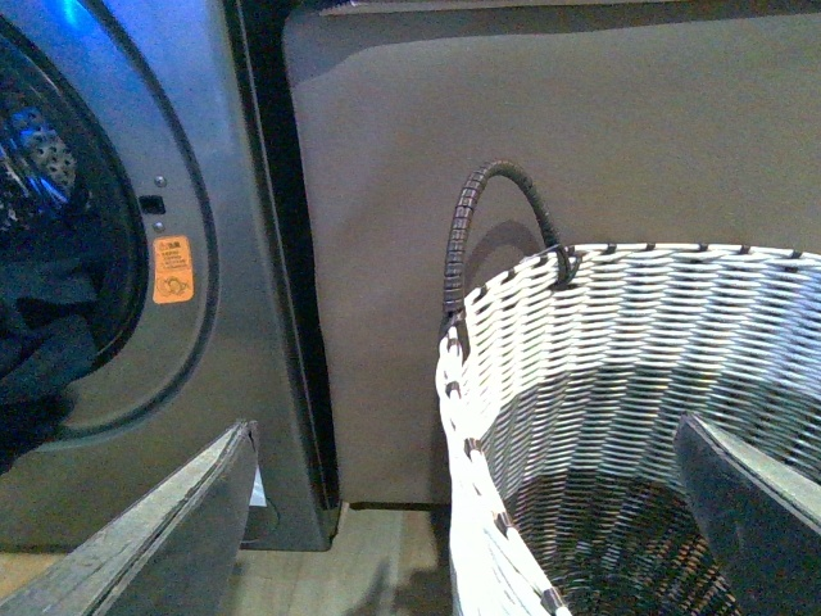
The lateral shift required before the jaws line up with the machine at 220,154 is 0.15 metres to the left.
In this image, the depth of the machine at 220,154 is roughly 0.38 metres.
